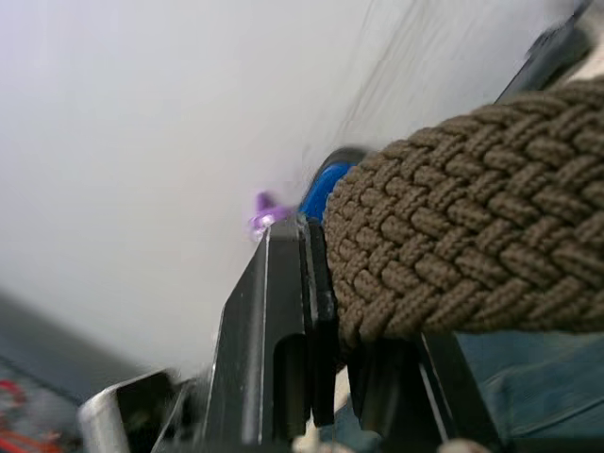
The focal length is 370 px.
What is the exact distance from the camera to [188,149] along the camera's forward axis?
28.38 inches

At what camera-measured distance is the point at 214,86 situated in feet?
2.16

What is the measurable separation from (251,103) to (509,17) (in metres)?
0.42

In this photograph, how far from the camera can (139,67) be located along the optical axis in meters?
0.66

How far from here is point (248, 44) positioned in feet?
2.03

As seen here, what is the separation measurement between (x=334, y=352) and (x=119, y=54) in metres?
0.75

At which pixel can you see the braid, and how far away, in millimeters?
(472,256), 57 millimeters

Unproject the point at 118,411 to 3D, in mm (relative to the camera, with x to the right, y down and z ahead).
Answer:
(-89, 92, 178)

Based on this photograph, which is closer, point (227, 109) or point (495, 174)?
point (495, 174)

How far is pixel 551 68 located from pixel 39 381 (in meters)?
1.13

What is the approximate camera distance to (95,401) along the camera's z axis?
0.18m

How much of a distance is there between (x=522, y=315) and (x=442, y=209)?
0.064ft

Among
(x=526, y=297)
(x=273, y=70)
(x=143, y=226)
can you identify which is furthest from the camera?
(x=143, y=226)

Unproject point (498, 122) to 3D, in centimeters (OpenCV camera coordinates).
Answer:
(3.2, -1.6, 6.0)

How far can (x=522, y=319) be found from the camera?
0.06 metres

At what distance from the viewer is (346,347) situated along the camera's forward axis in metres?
0.06

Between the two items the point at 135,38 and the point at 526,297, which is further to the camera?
the point at 135,38

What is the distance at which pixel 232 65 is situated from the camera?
63.9 centimetres
